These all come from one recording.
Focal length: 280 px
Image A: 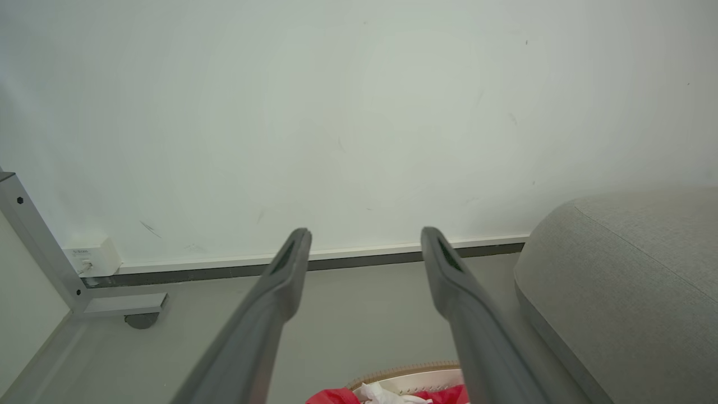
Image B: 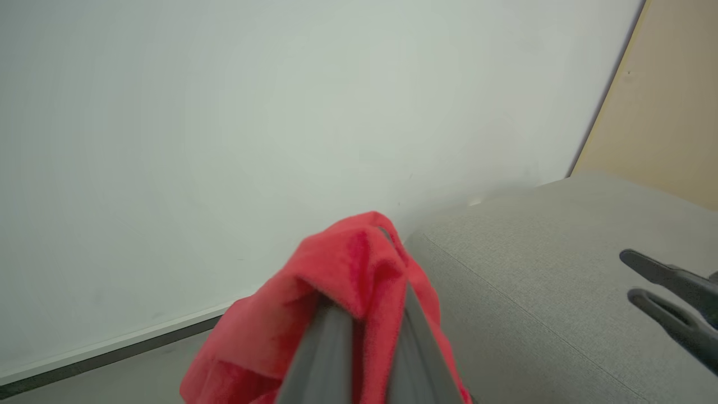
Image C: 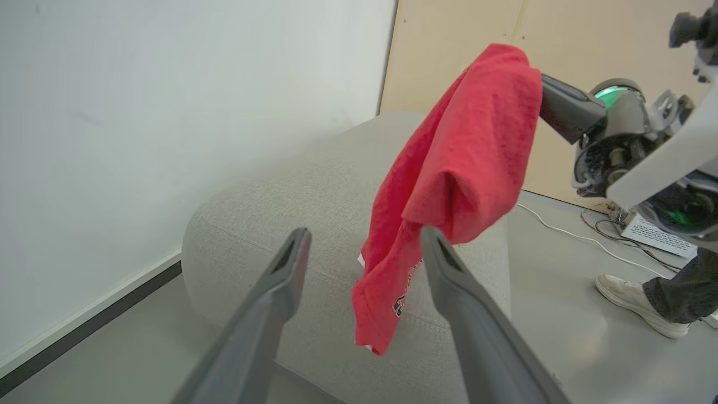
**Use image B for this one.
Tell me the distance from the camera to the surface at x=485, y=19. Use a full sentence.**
From the lens, the surface at x=485, y=19 is about 73.6 cm away.

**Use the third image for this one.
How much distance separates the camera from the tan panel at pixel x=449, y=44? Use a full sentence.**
The camera sees the tan panel at pixel x=449, y=44 at a depth of 118.3 cm.

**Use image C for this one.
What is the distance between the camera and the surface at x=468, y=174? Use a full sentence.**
The distance from the camera to the surface at x=468, y=174 is 15.4 cm.

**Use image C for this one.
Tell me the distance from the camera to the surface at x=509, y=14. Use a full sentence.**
The surface at x=509, y=14 sits 105.1 cm from the camera.

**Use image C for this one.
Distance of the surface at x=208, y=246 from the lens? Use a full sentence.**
From the lens, the surface at x=208, y=246 is about 44.6 cm away.

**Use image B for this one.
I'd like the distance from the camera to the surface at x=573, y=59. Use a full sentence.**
Measured from the camera, the surface at x=573, y=59 is 103.2 cm away.

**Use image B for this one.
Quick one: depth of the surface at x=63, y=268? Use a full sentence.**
The surface at x=63, y=268 sits 48.5 cm from the camera.

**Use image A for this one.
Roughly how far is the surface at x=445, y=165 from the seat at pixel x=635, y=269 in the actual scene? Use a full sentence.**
The estimated distance from the seat at pixel x=635, y=269 to the surface at x=445, y=165 is 42.3 cm.

